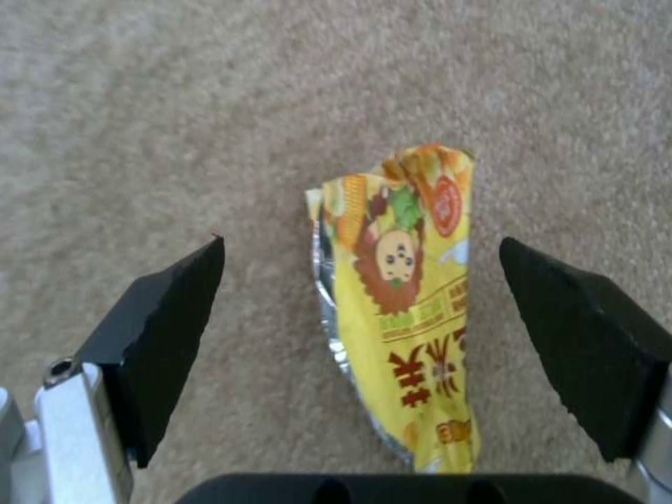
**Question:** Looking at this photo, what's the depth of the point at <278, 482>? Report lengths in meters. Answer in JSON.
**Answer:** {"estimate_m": 0.049}

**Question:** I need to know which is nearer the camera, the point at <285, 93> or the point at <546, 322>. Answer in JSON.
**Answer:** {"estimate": "point at <546, 322>"}

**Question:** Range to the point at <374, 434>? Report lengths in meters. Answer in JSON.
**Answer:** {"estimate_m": 0.138}

